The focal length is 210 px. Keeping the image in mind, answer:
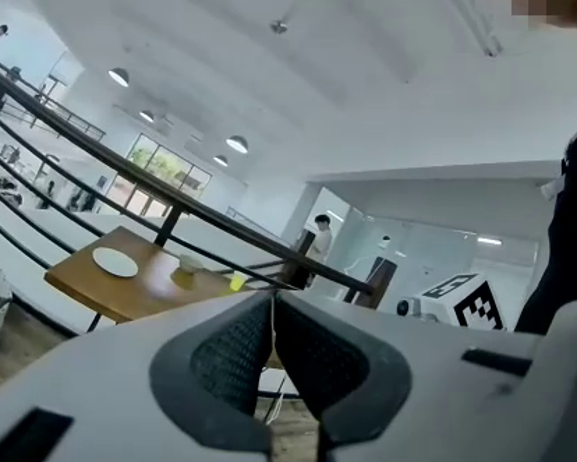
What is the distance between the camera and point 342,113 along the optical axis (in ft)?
11.310

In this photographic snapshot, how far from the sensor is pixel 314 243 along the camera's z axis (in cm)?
315.8

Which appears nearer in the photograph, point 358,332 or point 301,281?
point 358,332

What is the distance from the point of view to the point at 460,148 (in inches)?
56.06

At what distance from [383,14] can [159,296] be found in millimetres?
3124

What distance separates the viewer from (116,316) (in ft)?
1.380

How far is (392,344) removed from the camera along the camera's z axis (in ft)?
0.209

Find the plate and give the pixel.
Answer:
(116, 264)

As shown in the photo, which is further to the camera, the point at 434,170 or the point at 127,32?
the point at 127,32

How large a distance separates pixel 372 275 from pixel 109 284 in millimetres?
1840

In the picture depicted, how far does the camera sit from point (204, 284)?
88.4 cm

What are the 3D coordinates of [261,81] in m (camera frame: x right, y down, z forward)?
(-0.496, -2.832, 3.364)

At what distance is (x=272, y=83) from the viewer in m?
3.312

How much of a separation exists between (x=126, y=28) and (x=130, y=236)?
5300mm

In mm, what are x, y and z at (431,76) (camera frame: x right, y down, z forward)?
(1810, -1797, 1888)

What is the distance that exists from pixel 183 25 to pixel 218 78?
1.304 m

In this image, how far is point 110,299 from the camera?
438 millimetres

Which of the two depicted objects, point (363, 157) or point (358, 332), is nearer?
point (358, 332)
